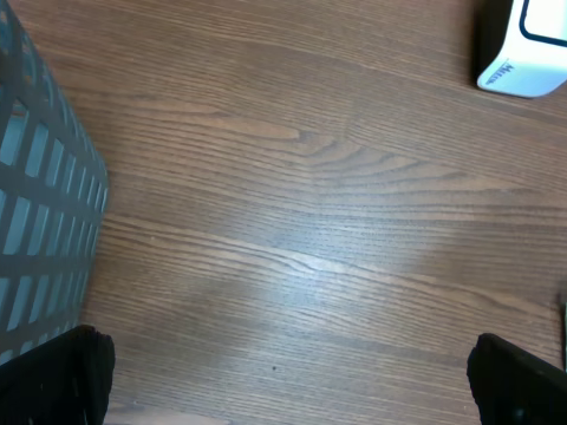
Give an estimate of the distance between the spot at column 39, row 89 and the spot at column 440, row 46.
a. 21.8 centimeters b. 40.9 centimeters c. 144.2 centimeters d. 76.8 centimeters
b.
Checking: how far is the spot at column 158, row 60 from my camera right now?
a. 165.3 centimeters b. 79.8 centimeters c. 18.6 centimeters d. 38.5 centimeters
d.
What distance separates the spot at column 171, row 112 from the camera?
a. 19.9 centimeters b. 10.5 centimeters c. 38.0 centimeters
c.
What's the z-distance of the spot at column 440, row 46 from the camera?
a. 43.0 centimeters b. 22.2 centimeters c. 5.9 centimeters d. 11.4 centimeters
a.
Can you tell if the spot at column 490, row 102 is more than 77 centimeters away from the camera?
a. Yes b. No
b.
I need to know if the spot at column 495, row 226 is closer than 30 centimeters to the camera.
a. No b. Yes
a.
